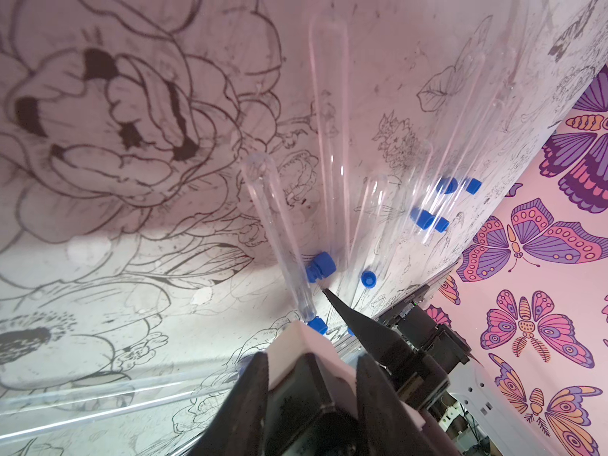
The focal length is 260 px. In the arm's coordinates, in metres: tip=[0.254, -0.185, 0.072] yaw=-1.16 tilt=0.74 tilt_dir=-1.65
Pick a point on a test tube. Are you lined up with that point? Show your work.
Test tube: pixel (261, 176)
Going straight down, the gripper lands at: (305, 356)
Gap right in the picture ~ 0.019 m (measured in the arm's xy plane; from this camera angle, the point appears left of the landing spot)
Gap up in the picture ~ 0.040 m
Picture right, in the arm's axes = (cos(yaw), sin(yaw)) = (cos(-1.16), sin(-1.16)) = (0.399, -0.917)
Picture up, in the arm's axes = (-sin(yaw), cos(yaw)) = (0.917, 0.399)
Move = gap right * picture right + gap up * picture up = 0.019 * (0.399, -0.917) + 0.040 * (0.917, 0.399) = (0.044, -0.001) m
New position = tip + move = (0.254, -0.185) + (0.044, -0.001) = (0.298, -0.186) m
Length of the move = sqrt(0.044**2 + (-0.001)**2) = 0.044 m
Lined up (within 0.02 m)? 0.044 >= 0.02, so no
